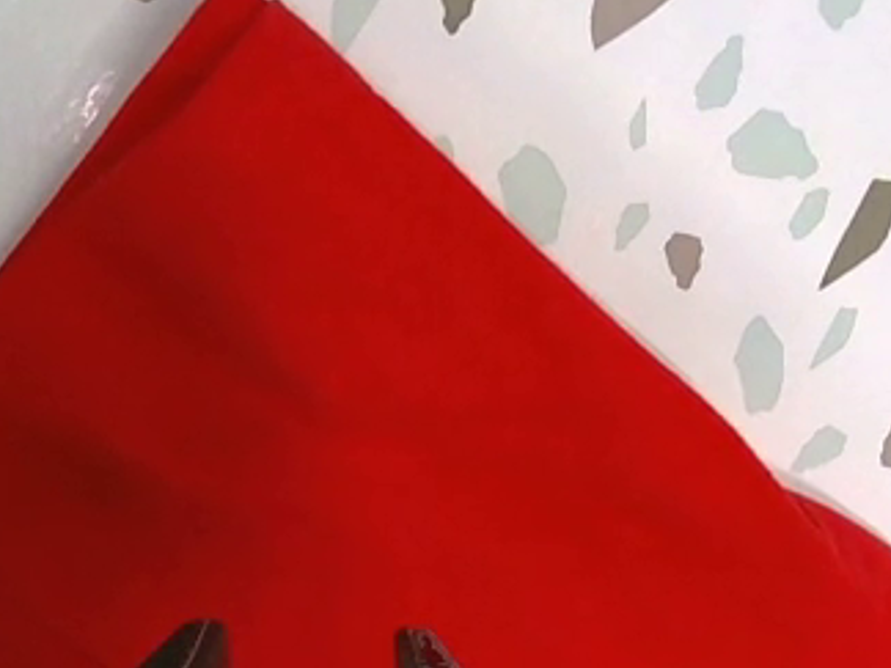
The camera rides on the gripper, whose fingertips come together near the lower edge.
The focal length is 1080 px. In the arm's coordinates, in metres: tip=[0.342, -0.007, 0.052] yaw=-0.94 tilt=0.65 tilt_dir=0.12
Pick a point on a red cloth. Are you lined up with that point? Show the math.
Red cloth: pixel (273, 388)
Where the gripper would land if lowered vertically: (231, 546)
Gap right in the image ≈ 0.007 m
Gap up in the image ≈ 0.027 m
Image right, in the arm's axes = (cos(yaw), sin(yaw)) = (cos(-0.94), sin(-0.94)) = (0.590, -0.808)
Image up, in the arm's axes = (-sin(yaw), cos(yaw)) = (0.808, 0.590)
Move = gap right × image right + gap up × image up = 0.007 × (0.590, -0.808) + 0.027 × (0.808, 0.590) = (0.026, 0.010) m
New position = tip + move = (0.342, -0.007) + (0.026, 0.010) = (0.368, 0.003) m
Distance to move = √(0.026² + 0.010²) = 0.028 m
Lined up (within 0.02 m)? 0.028 ≥ 0.02, so no
